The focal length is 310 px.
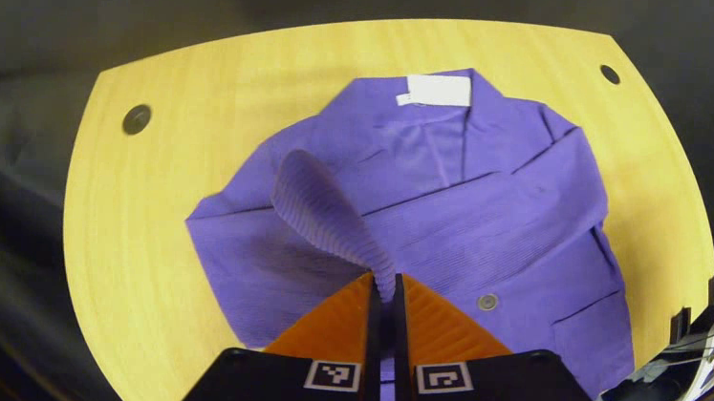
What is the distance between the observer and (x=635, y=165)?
392mm

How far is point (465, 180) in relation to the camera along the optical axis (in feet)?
1.232

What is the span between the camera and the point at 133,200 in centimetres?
37.3

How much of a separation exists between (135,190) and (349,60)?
412 mm

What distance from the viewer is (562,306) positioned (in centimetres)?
31.4

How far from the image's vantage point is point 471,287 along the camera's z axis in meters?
0.322

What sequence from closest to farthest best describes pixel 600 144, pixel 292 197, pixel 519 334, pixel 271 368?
pixel 271 368 < pixel 292 197 < pixel 519 334 < pixel 600 144

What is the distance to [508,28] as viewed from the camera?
462mm

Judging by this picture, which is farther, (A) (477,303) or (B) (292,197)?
(A) (477,303)

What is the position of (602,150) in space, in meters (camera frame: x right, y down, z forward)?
(0.423, -0.083, 0.398)

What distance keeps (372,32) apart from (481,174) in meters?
0.332

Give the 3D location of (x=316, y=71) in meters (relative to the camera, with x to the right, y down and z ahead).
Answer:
(-0.067, -0.227, 0.437)

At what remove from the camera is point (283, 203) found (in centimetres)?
17.3

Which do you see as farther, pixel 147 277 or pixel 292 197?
pixel 147 277

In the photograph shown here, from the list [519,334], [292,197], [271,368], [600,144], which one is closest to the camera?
[271,368]

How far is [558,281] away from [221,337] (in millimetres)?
431

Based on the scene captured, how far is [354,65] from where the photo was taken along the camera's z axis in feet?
1.439

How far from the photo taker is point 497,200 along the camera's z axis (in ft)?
1.165

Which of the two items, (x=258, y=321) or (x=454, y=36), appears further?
(x=454, y=36)

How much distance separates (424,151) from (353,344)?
0.336 metres

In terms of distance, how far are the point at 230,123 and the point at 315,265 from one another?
0.269 m

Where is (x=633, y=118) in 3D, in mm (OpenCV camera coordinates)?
(568, -168, 417)

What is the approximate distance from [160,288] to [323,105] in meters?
0.377
